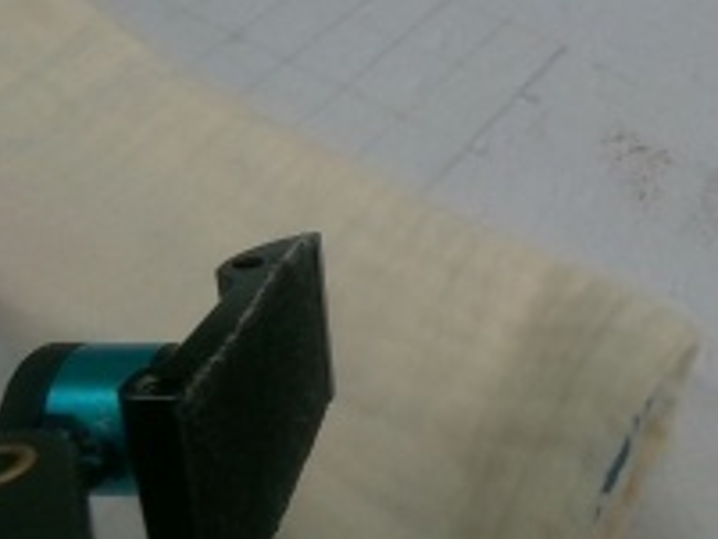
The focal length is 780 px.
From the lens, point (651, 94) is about 0.19 meters away.
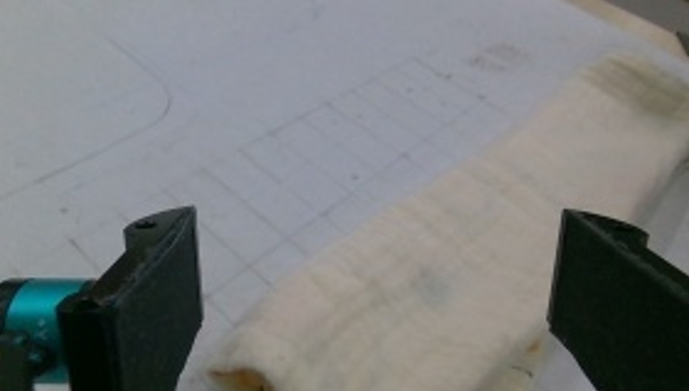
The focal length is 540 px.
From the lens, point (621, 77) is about 0.30 meters away.
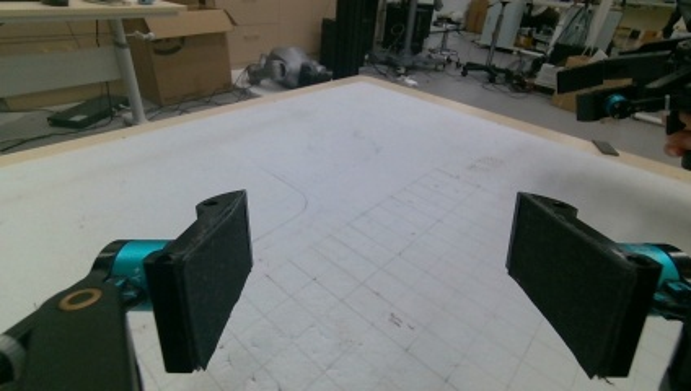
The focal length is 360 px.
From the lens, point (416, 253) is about 0.25 meters away.
